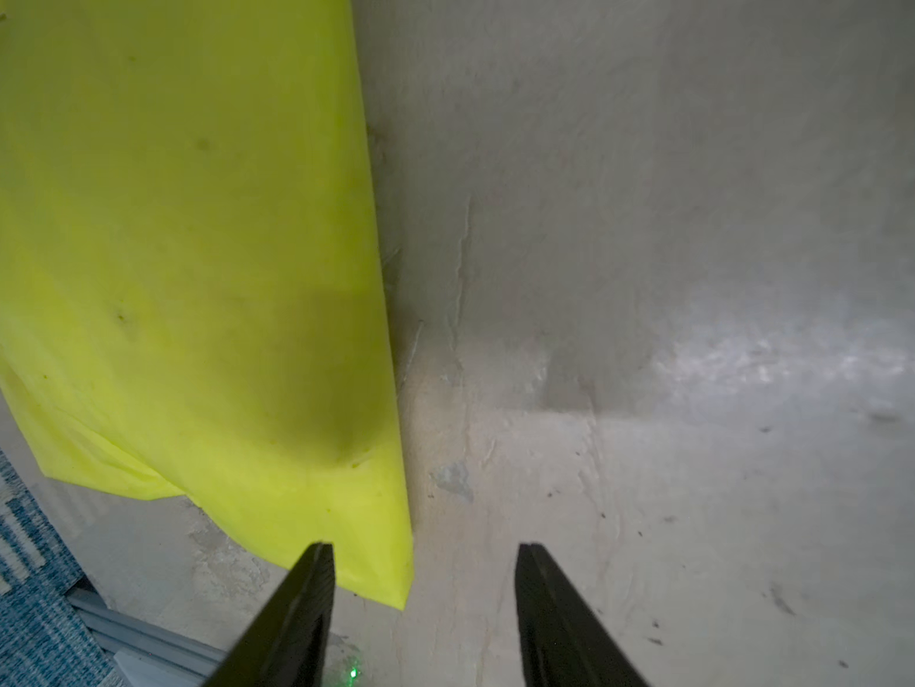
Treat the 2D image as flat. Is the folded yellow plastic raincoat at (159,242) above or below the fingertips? above
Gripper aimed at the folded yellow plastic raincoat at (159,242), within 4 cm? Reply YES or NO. NO
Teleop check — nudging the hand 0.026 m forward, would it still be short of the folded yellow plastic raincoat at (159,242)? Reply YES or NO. YES
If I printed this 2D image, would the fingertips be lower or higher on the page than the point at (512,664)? higher
